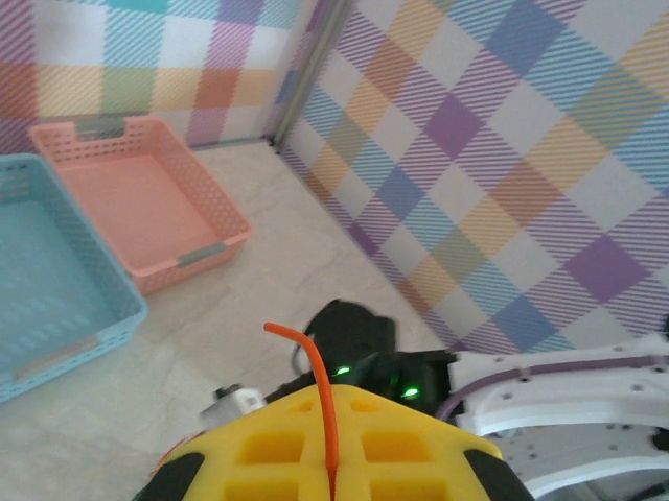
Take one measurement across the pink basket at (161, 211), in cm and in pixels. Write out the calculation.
Actual size: about 29.6 cm
Edges: (96, 121), (204, 269)
Size in pixels = sqrt((204 - 96)^2 + (269 - 121)^2) = 183 px
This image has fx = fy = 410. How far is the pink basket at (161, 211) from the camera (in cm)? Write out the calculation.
Depth = focal length * actual size / size in pixels = 410 * 29.6 / 183 = 66.3 cm
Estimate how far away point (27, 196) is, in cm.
58.6
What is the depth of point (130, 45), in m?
0.614
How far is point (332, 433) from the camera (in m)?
0.068
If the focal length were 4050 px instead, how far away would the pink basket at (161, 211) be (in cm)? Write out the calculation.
Depth = focal length * actual size / size in pixels = 4050 * 29.6 / 183 = 655.1 cm
